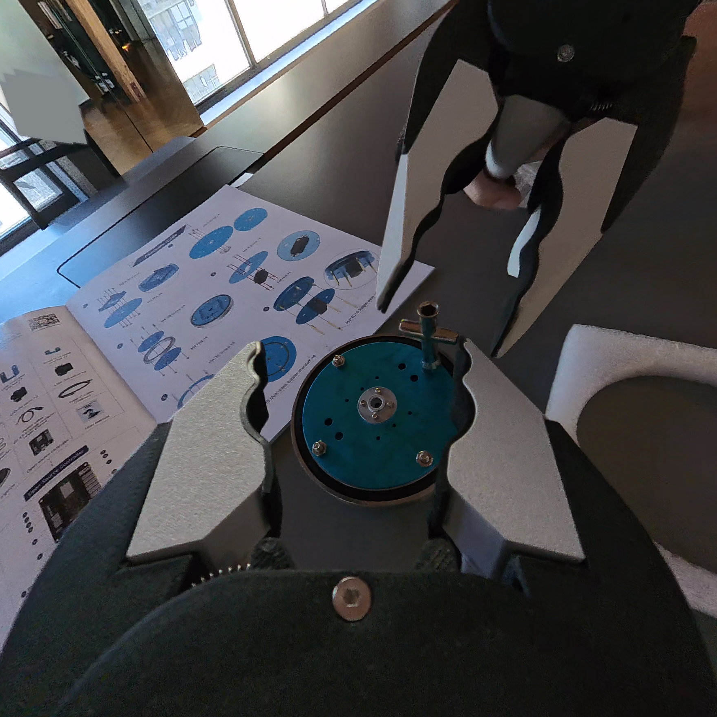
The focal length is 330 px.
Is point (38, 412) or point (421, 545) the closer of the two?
point (421, 545)

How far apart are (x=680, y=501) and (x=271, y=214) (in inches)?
14.32

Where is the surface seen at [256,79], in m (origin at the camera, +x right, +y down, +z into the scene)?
(-0.987, -2.685, 3.288)

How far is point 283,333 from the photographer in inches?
9.60

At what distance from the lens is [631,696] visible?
41 mm

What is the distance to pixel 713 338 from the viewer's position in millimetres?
174

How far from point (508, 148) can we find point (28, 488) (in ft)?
1.086

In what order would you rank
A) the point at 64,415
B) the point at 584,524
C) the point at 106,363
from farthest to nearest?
the point at 106,363
the point at 64,415
the point at 584,524

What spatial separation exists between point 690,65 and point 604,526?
47.6cm

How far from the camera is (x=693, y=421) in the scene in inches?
6.06

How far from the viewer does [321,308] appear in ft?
0.819

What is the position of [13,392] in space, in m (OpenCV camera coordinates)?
(-0.256, 0.026, 0.246)

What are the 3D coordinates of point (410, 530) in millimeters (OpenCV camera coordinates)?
(25, 83, 155)

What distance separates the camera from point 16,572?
0.173m

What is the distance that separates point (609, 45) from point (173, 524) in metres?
0.208

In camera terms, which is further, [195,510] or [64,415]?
[64,415]

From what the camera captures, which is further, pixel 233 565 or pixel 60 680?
pixel 233 565

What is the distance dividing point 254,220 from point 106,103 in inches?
116.08

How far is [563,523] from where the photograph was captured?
0.205 ft

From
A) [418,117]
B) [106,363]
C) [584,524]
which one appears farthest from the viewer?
[106,363]

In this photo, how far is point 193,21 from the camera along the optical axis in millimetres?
2887

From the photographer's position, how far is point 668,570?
0.180 ft

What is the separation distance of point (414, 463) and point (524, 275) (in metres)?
0.098
